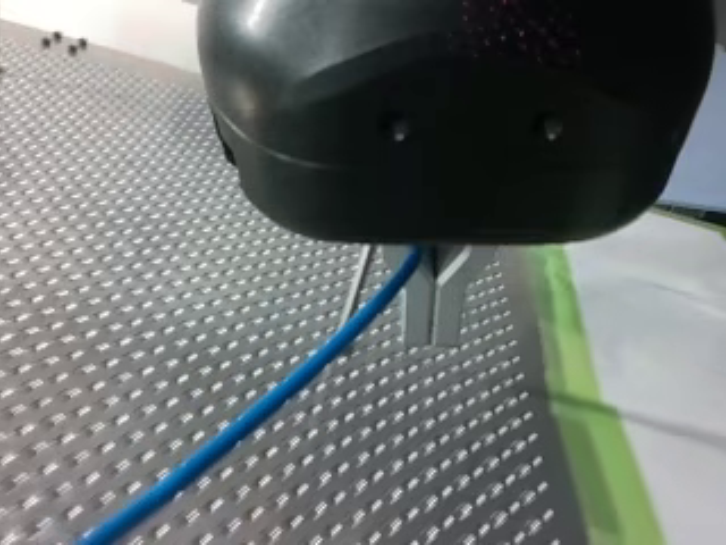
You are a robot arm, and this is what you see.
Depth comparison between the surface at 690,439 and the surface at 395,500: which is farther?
The surface at 690,439

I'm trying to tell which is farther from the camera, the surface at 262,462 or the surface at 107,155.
The surface at 107,155

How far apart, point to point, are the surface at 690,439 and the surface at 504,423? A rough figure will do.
Approximately 0.15 m

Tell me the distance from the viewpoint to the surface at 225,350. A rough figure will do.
Approximately 0.43 m

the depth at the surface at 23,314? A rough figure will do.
Approximately 0.42 m

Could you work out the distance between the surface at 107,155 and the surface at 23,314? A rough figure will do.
Approximately 0.23 m

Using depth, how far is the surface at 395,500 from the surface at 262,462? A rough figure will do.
Approximately 0.07 m

